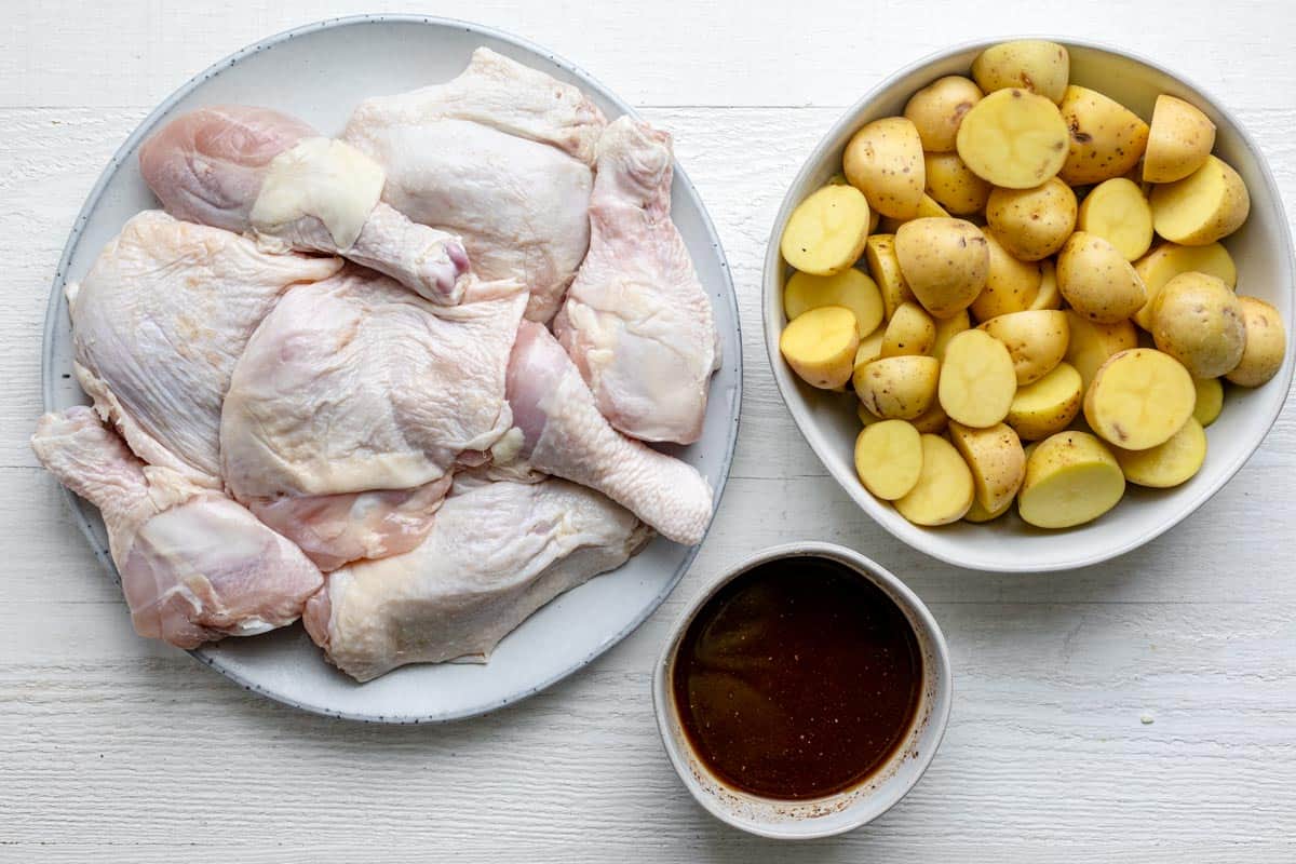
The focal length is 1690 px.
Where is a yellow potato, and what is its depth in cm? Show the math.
Location: (1139, 400)
Endpoints: (1087, 420), (1191, 377)
Span in the image = √((1191 - 1087)² + (420 - 377)²) = 113 px
Actual span ≈ 4.3 cm
Distance from the camera = focal length × actual span / span in the image = 1690 × 4.3 / 113 = 64.3 cm
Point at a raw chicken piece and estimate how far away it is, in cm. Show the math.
Location: (469, 576)
Endpoints: (319, 643), (622, 508)
Span in the image = √((622 - 319)² + (643 - 508)²) = 332 px
Actual span ≈ 13.1 cm
Distance from the camera = focal length × actual span / span in the image = 1690 × 13.1 / 332 = 66.7 cm
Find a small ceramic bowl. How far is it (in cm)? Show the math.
Location: (848, 799)
Endpoints: (702, 805), (939, 629)
Span in the image = √((939 - 702)² + (805 - 629)²) = 295 px
Actual span ≈ 11.4 cm
Distance from the camera = focal length × actual span / span in the image = 1690 × 11.4 / 295 = 65.3 cm
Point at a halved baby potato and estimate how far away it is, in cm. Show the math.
Location: (825, 231)
Endpoints: (795, 267), (861, 192)
Span in the image = √((861 - 795)² + (267 - 192)²) = 100 px
Actual span ≈ 3.8 cm
Distance from the camera = focal length × actual span / span in the image = 1690 × 3.8 / 100 = 64.2 cm
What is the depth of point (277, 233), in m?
0.643
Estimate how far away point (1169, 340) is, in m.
0.643
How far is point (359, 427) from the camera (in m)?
0.644
